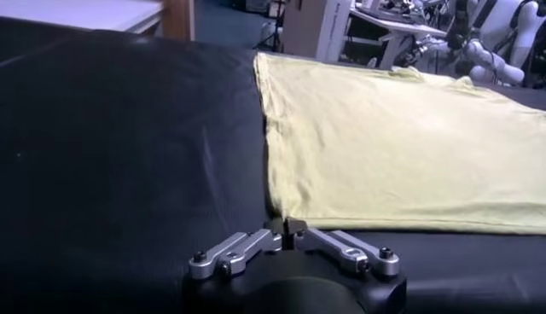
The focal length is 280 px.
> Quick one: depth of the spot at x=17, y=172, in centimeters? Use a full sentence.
The camera is separated from the spot at x=17, y=172 by 23.7 cm.
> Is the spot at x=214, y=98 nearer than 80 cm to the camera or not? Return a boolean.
true
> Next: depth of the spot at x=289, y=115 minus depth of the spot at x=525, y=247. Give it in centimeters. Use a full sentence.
The distance from the camera to the spot at x=289, y=115 exceeds that to the spot at x=525, y=247 by 14.0 cm.
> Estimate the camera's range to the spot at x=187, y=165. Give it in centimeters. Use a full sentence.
The range from the camera to the spot at x=187, y=165 is 28.3 cm.
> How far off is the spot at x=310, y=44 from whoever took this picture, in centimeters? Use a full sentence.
The camera sees the spot at x=310, y=44 at a depth of 135.0 cm.
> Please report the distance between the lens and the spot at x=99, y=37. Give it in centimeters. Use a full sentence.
The distance from the camera to the spot at x=99, y=37 comes out to 56.0 cm.
